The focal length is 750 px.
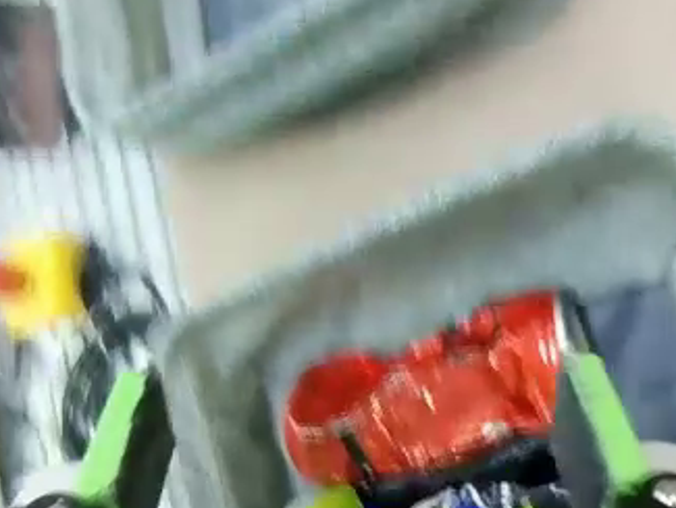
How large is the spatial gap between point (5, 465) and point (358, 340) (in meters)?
0.50

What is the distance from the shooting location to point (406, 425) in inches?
10.83

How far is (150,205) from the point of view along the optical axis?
610 millimetres

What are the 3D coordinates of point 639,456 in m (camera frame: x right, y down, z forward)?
(0.046, 0.032, 0.108)

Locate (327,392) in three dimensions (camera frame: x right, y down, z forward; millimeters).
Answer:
(-4, 54, 291)

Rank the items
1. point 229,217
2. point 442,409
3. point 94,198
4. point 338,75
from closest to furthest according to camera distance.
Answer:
1. point 442,409
2. point 338,75
3. point 229,217
4. point 94,198

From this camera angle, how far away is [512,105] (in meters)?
0.32

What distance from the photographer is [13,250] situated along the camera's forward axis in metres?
0.60

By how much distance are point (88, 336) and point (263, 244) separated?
0.30 meters

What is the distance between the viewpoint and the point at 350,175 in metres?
0.35

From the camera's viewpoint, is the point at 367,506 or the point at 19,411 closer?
the point at 367,506

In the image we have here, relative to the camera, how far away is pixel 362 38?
0.931 ft

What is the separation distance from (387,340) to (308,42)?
0.13 metres

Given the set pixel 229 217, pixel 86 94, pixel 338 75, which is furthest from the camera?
pixel 229 217

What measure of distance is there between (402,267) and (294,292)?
0.05 metres

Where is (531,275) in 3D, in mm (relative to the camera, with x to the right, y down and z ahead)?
(77, 9, 295)

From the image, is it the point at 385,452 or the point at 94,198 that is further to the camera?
the point at 94,198

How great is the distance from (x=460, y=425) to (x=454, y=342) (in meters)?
0.03

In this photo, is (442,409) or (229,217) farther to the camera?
(229,217)

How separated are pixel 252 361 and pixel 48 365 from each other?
391 mm

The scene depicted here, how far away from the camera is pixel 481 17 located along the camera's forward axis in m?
0.32

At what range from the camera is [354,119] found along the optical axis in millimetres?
352

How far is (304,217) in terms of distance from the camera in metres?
0.36
